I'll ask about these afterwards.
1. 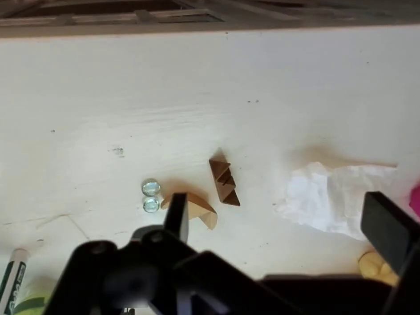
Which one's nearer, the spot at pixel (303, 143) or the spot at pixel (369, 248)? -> spot at pixel (303, 143)
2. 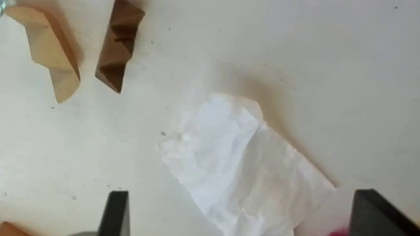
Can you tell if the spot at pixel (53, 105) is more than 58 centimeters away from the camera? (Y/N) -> N
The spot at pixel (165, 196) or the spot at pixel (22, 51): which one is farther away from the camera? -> spot at pixel (165, 196)
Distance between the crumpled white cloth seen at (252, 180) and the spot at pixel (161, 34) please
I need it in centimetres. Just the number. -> 15.2
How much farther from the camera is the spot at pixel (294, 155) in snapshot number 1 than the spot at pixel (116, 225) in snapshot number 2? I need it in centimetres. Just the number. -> 27.3
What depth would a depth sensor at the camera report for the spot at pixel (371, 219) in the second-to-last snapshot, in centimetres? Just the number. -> 15.0
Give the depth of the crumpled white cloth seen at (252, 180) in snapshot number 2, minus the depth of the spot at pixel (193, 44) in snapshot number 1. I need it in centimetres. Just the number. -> 7.1
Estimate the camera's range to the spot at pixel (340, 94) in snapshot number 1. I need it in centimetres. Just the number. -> 36.9
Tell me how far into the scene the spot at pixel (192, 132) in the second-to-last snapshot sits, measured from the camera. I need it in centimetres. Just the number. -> 34.7
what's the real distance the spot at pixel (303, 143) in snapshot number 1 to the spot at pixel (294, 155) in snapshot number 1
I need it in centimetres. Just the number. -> 1.9
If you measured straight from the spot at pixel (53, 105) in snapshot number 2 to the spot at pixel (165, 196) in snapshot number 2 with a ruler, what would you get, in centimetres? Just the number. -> 13.5
